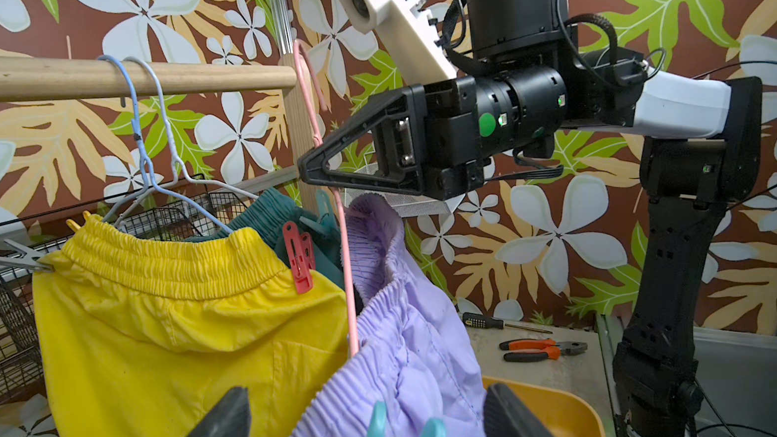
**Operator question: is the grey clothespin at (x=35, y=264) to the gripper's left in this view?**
Yes.

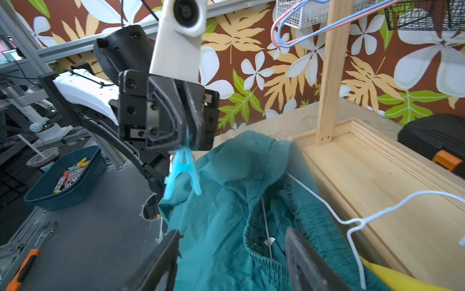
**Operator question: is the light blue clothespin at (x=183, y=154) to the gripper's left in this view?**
Yes.

